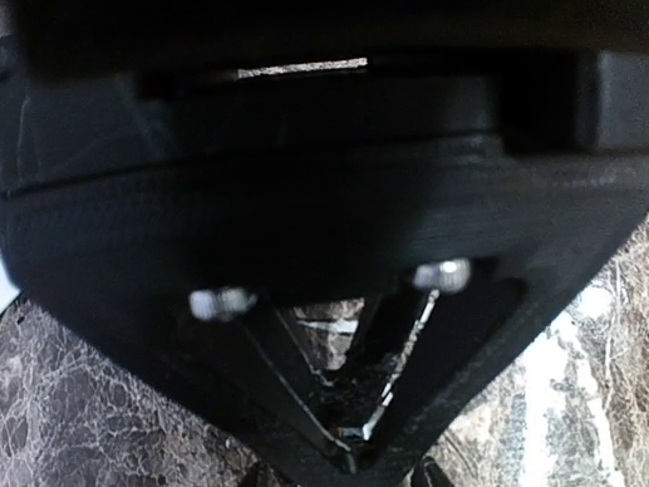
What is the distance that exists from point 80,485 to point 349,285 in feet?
0.492

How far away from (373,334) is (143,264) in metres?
0.063

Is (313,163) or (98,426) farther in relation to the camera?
(98,426)

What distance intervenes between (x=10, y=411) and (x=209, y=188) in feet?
0.574

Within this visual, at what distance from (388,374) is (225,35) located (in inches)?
3.08

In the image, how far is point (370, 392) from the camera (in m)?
0.081

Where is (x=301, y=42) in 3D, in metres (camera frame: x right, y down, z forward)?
(-0.001, -0.011, 0.023)

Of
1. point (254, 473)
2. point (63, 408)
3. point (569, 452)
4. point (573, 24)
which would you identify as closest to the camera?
point (573, 24)

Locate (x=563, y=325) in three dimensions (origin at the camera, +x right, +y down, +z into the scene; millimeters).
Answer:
(80, 28, 128)

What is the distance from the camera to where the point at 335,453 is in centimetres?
7.1

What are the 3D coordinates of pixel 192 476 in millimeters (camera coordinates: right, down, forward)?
(-43, 75, 122)

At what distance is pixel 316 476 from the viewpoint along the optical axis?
0.224ft

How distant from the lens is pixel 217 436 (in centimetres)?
12.6

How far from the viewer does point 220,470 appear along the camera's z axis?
122 mm

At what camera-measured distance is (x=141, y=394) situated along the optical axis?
13.4 cm

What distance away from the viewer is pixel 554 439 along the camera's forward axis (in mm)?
114

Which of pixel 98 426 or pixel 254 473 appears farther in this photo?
pixel 98 426

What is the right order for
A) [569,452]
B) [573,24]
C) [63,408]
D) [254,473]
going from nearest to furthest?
1. [573,24]
2. [254,473]
3. [569,452]
4. [63,408]

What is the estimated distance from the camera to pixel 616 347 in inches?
4.81

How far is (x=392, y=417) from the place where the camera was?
68 mm

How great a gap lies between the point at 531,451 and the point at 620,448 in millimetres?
34

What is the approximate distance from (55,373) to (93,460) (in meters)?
0.037

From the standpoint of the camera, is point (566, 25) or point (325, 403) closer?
point (566, 25)
